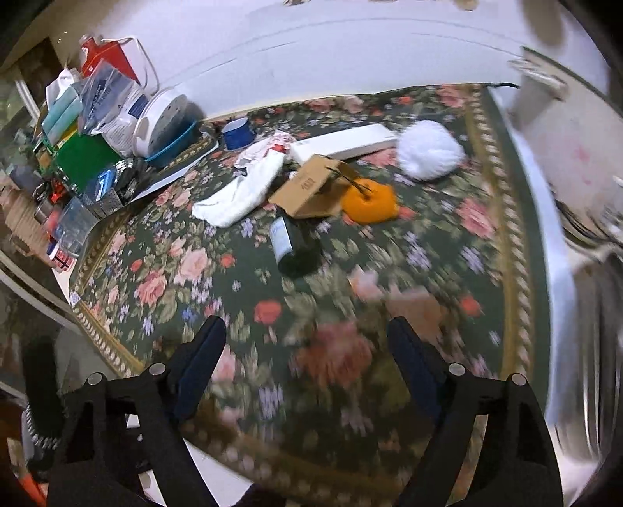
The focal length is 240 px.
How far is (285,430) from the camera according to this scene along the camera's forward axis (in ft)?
0.515

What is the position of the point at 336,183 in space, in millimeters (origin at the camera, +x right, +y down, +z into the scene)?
(32, -77, 238)

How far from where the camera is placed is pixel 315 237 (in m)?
0.254

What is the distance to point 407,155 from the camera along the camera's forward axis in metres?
0.251

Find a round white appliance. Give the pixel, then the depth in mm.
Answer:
(164,121), 399 mm

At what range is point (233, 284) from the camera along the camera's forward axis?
0.248m

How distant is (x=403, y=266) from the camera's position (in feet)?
0.690

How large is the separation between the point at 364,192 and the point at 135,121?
0.539 m

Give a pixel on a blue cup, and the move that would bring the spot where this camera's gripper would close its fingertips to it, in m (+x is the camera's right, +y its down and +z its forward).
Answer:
(238, 133), offset (-0.130, -0.273, 0.272)

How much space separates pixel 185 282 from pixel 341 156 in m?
0.255

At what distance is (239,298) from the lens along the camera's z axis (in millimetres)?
237

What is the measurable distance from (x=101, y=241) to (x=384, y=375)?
0.532 meters

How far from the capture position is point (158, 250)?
1.047 ft

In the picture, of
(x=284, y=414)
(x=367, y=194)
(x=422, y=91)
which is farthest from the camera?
(x=422, y=91)

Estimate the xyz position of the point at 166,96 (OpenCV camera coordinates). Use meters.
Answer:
(-0.304, -0.351, 0.368)

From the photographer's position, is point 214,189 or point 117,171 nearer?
point 214,189

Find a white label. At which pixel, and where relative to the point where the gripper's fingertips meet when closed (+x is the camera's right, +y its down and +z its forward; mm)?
[281, 239], offset (-23, -53, 86)

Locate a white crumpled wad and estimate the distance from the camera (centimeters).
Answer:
(428, 150), 23.1 centimeters

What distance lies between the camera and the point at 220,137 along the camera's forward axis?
0.470 meters

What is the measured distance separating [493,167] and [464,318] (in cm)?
19.7

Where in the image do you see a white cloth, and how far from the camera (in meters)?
(241,191), 0.306 meters

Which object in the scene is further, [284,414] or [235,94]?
[235,94]

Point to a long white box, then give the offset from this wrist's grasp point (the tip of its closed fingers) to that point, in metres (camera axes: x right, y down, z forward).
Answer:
[343, 144], offset (0.049, -0.188, 0.166)
